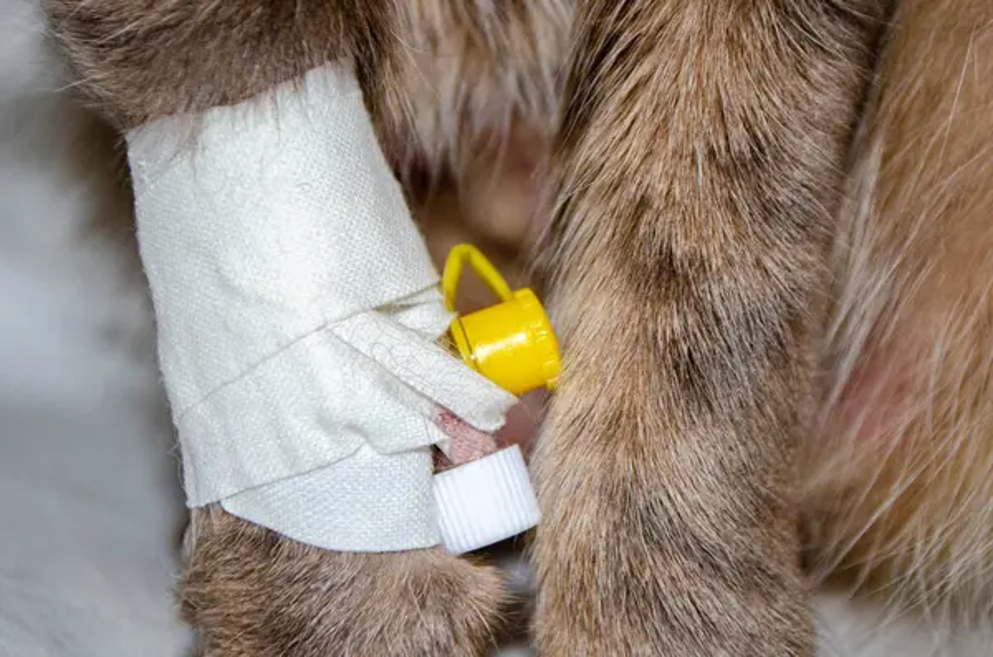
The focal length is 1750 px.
Prompt: How wide must the gripper open to fit around the yellow catheter hub?
Response: 0.008 m.

Prompt: What depth does the camera see the yellow catheter hub at?
A: 0.140 m
B: 0.088 m
Response: A

Prompt: The bandage wrap — real length?
A: 0.051 m
B: 0.035 m
Response: B

